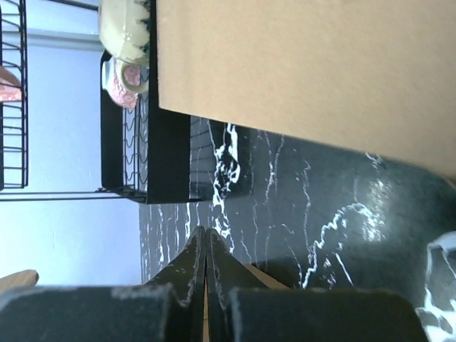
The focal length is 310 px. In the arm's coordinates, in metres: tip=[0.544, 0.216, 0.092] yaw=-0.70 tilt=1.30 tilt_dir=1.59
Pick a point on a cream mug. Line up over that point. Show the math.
Cream mug: at (123, 19)
Where the gripper would land: (328, 220)
Gap right in the image ≈ -0.206 m
Gap up in the image ≈ 0.194 m
Image right, in the arm's axes = (cos(yaw), sin(yaw)) = (cos(-0.70), sin(-0.70)) = (0.765, -0.644)
Image up, in the arm's axes = (-sin(yaw), cos(yaw)) = (0.644, 0.765)
Move = gap right · image right + gap up · image up = -0.206 · (0.765, -0.644) + 0.194 · (0.644, 0.765) = (-0.033, 0.281) m
Goal = tip + move = (0.544, 0.216) + (-0.033, 0.281) = (0.511, 0.497) m
Length of the move = √((-0.033)² + 0.281²) = 0.283 m
Lined up before moving (within 0.02 m)? 0.283 ≥ 0.02, so no
